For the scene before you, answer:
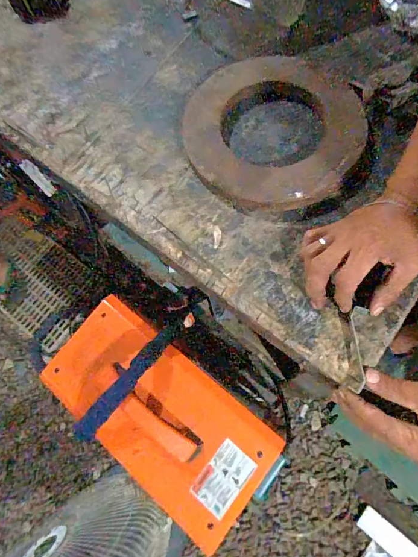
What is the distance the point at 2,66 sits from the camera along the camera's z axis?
0.579 meters

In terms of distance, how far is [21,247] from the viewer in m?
1.289

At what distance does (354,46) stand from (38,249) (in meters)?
1.164

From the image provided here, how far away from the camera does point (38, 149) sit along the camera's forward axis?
1.691ft

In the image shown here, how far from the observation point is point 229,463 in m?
0.564

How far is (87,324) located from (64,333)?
0.651 metres

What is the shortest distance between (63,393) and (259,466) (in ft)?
1.160

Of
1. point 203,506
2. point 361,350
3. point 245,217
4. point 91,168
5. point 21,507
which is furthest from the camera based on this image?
point 21,507

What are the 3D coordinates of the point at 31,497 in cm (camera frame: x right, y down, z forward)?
(-51.2, 63.1, 113.7)

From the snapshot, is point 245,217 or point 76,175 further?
point 76,175

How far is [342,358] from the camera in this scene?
378 mm

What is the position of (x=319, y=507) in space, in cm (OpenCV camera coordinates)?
(31.3, 63.9, 104.0)

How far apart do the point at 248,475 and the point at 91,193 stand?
18.28 inches

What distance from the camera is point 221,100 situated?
49.1 centimetres

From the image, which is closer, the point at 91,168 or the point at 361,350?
the point at 361,350

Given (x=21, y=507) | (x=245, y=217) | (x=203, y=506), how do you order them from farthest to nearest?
1. (x=21, y=507)
2. (x=203, y=506)
3. (x=245, y=217)

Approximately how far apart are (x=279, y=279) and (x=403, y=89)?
31.5 centimetres

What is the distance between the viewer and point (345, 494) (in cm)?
103.4

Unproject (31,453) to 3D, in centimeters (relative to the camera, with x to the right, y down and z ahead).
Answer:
(-53.5, 52.5, 117.7)

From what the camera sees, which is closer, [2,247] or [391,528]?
[391,528]

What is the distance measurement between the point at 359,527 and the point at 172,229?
1016mm

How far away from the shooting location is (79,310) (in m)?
1.254

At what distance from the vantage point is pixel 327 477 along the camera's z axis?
1.056 m
